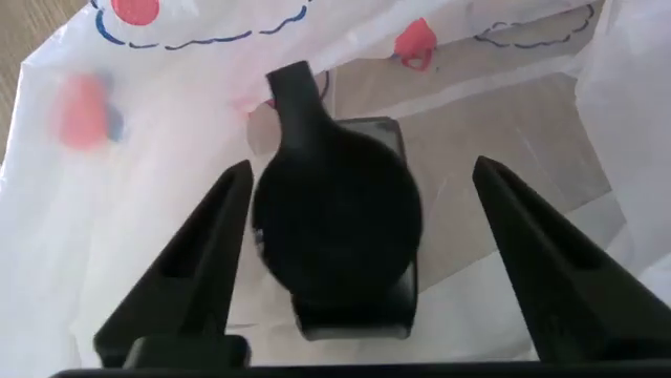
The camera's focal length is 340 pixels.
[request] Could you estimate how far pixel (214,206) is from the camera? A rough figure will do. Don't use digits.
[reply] Ten centimetres
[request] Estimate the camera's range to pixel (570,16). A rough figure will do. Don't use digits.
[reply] Nineteen centimetres
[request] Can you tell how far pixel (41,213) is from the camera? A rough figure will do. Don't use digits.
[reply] Ten centimetres
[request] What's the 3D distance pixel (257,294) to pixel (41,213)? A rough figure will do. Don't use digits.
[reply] Ten centimetres
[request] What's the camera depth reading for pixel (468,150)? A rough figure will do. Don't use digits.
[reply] Nineteen centimetres
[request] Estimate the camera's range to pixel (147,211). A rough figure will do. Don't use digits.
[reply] Fourteen centimetres
